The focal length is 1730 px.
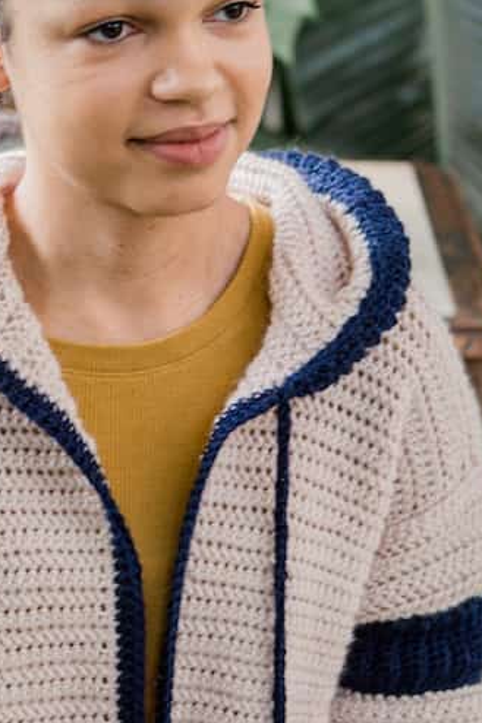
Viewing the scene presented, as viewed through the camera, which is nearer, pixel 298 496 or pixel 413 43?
pixel 298 496

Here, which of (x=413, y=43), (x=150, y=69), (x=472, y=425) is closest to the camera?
(x=150, y=69)

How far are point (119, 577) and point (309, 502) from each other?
0.41 feet

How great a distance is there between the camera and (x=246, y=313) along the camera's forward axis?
108 cm

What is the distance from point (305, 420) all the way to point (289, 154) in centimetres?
25

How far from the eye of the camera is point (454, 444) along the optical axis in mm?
1080

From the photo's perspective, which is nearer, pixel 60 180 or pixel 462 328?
pixel 60 180

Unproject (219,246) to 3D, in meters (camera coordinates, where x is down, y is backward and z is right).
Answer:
(-0.07, -1.08, -0.01)

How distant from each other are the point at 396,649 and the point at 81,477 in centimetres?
24

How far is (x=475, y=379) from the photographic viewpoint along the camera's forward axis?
1.33 metres

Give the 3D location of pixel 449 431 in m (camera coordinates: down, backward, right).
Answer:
(0.04, -1.08, 0.13)

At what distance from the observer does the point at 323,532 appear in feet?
3.43

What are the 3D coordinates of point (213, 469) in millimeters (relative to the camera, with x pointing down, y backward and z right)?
(63, -1010, -16)

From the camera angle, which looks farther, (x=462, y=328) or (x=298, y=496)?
(x=462, y=328)

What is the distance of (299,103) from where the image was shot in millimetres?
1976

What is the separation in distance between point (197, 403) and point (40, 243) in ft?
0.44

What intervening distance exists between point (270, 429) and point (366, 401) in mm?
65

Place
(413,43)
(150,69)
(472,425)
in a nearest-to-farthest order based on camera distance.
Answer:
(150,69) → (472,425) → (413,43)

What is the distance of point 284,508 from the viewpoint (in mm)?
1028

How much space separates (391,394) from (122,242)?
187mm

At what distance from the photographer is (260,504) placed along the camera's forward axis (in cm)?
103

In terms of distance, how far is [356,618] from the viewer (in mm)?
1087

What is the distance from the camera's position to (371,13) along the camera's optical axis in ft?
6.41
